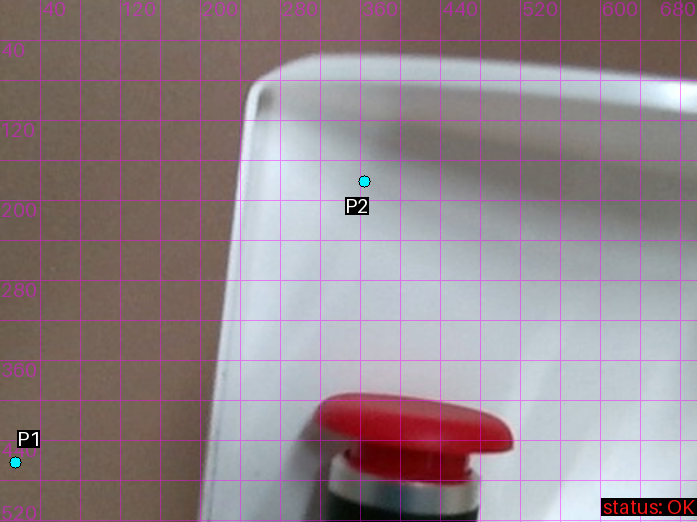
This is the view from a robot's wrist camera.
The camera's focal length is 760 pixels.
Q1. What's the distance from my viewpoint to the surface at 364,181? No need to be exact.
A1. roughly 156 millimeters

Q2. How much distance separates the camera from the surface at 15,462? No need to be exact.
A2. roughly 294 millimeters

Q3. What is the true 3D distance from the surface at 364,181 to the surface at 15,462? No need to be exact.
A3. roughly 210 millimeters

